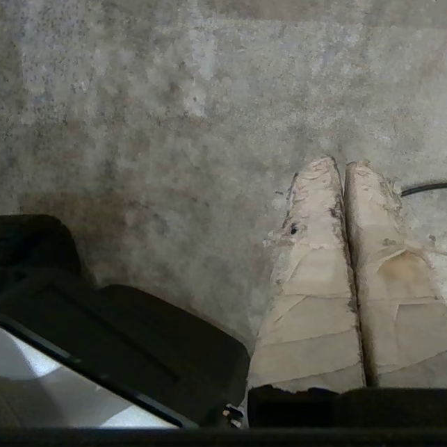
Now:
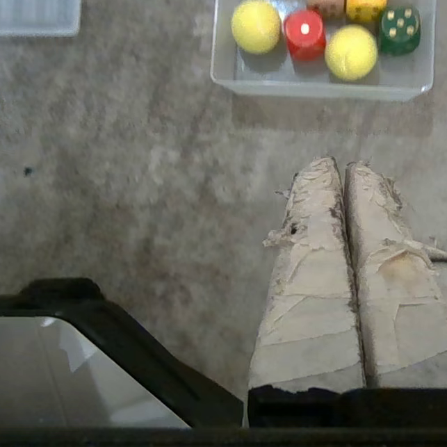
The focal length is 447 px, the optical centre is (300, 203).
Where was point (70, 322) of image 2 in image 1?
[1, 324]
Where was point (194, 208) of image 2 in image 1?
[161, 124]
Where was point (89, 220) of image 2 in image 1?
[33, 139]
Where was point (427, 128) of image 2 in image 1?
out of view
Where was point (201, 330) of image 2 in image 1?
[183, 262]
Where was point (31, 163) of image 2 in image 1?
out of view
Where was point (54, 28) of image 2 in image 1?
out of view
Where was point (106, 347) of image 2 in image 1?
[49, 348]
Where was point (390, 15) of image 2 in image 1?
out of view
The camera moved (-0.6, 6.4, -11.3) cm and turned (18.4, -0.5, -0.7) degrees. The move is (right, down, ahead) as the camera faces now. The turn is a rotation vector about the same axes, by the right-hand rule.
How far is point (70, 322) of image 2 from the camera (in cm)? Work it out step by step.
In image 1: (1, 324)
Lens distortion: small
Corrected for the turn = (1, 324) rotated by (-18.4, 0.5, 0.7) degrees = (-42, 493)
Parallax in y = 493 - 322 = 171 px
Pixels from centre = 493 - 203 = 290 px
Depth = (focal length * move down - pixels from centre * move ahead) / parallax = (447 * 6.4 - 290 * (-11.3)) / 171 = (2860.8 - (-3277)) / 171 = 6137.8 / 171 = 35.9 cm
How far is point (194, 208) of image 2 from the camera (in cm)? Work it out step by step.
In image 1: (161, 124)
Lens distortion: small
Corrected for the turn = (161, 124) rotated by (-18.4, 0.5, 0.7) degrees = (166, 267)
Parallax in y = 267 - 208 = 59 px
Pixels from centre = 267 - 203 = 64 px
Depth = (focal length * move down - pixels from centre * move ahead) / parallax = (447 * 6.4 - 64 * (-11.3)) / 59 = (2860.8 - (-723.2)) / 59 = 3584 / 59 = 60.7 cm
